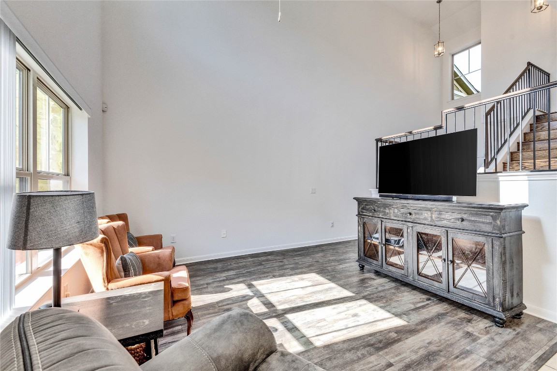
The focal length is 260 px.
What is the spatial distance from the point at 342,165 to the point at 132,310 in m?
4.63

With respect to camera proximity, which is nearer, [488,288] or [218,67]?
[488,288]

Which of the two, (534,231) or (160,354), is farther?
(534,231)

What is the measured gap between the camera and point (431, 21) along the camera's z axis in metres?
6.44

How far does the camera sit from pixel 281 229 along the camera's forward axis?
15.5 feet

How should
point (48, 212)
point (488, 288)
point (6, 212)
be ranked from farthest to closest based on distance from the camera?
point (488, 288)
point (6, 212)
point (48, 212)

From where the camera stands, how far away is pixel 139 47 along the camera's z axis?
12.3 feet

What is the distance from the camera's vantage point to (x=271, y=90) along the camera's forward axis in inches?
182

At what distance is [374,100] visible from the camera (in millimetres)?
5715

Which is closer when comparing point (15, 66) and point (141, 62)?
point (15, 66)

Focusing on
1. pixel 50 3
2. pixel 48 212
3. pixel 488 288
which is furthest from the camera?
pixel 488 288

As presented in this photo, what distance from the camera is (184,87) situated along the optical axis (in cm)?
401

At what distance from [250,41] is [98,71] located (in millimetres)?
2399

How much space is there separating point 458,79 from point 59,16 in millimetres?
7999

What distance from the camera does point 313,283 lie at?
10.2 feet

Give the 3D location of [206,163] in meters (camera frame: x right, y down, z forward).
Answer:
(-1.17, -0.37, 4.15)

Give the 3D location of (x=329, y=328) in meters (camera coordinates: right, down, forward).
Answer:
(0.43, 1.21, 2.16)

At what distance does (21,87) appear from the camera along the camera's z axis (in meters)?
1.85

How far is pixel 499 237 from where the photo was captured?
213 cm

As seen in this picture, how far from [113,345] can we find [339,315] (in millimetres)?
2154

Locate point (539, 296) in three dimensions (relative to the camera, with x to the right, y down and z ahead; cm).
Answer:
(235, 100, 229)

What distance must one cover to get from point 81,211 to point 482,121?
24.0 ft

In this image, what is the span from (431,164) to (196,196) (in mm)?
3280
